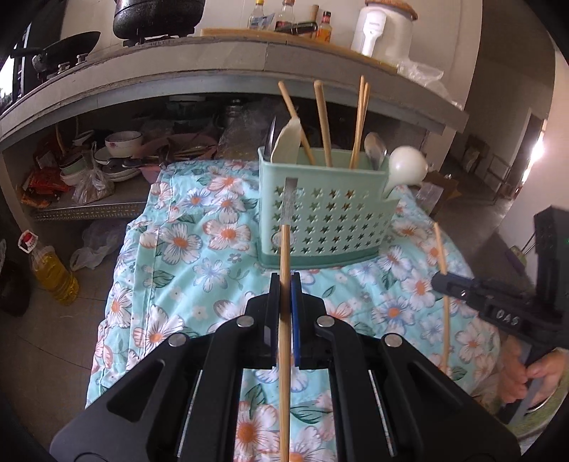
Seen from the camera, the spot at x=272, y=388 lies at a depth of 6.7 in.
In the comparison between the spot at x=285, y=129 and the spot at x=268, y=247, the closer to the camera is the spot at x=285, y=129.
The spot at x=443, y=345 is at a depth of 8.3 in.
Looking at the spot at x=303, y=237 and the spot at x=210, y=188, the camera sits closer to the spot at x=303, y=237.
The image puts the spot at x=259, y=55 at a depth of 11.5 in.
From the spot at x=285, y=129 to the spot at x=259, y=55 it is 9.2 in.
